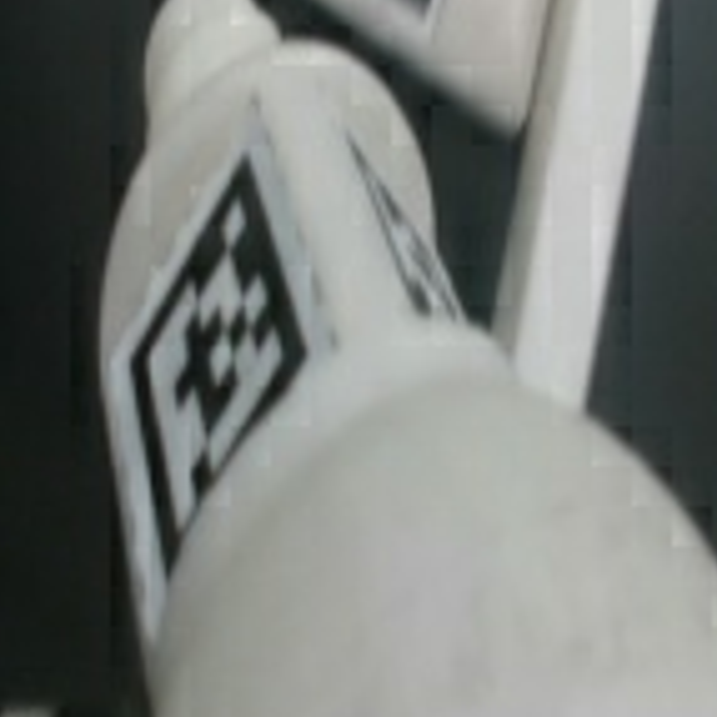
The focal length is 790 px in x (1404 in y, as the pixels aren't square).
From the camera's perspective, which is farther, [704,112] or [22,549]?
[704,112]

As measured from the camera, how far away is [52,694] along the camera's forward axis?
8.67 inches

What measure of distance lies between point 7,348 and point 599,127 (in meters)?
0.161

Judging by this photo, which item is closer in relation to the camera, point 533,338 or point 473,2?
point 533,338

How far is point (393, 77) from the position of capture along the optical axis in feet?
0.760

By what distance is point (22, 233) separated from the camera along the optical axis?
220 mm

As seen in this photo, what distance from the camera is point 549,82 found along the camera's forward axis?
0.708 ft

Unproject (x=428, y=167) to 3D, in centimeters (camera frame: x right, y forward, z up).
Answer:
(2.1, 23.1, 3.1)

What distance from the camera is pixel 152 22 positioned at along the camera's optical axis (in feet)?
0.738

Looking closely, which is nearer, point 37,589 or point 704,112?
point 37,589

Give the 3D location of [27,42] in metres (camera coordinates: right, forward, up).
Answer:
(-0.090, 0.222, 0.048)

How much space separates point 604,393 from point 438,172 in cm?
6.3

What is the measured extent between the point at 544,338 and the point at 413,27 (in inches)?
2.51

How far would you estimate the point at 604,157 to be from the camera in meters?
0.204

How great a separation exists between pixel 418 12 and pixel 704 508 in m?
0.122

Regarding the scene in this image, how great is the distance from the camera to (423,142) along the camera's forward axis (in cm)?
23.1

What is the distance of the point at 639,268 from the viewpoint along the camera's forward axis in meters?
0.238

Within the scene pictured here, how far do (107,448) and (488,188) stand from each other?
0.382 ft

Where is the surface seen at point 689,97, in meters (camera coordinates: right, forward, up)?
(0.102, 0.241, 0.045)

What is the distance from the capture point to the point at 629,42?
0.205m

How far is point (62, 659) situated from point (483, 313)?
130 mm
